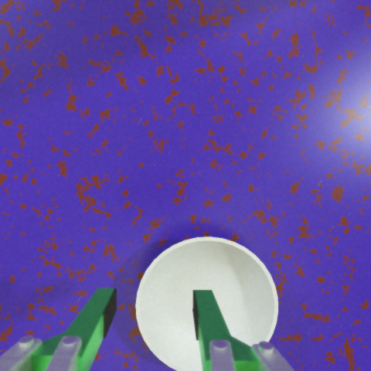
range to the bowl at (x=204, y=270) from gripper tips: 11 cm
